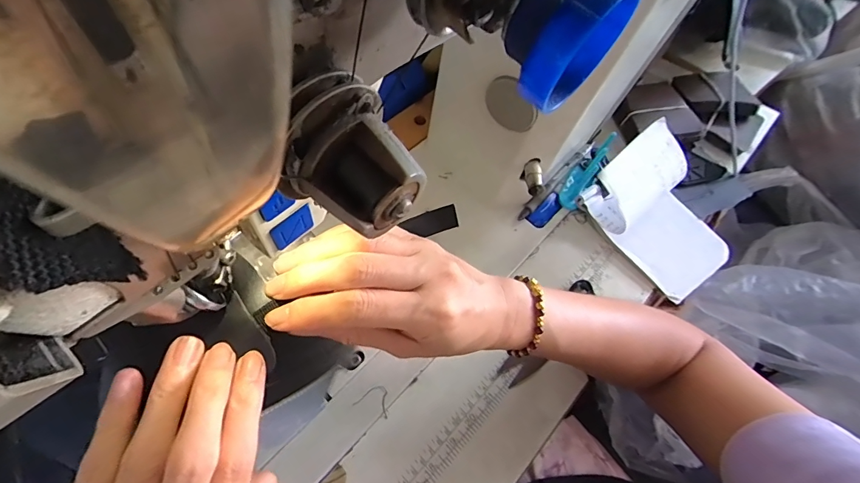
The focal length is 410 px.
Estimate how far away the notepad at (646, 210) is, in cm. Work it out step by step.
Edges: (617, 154), (719, 269)
Actual span ~ 15.5 cm
Span in the image = sqrt((719 - 617)**2 + (269 - 154)**2) = 154 px
Distance from the camera = focal length * actual span / span in the image = 410 * 15.5 / 154 = 41.3 cm
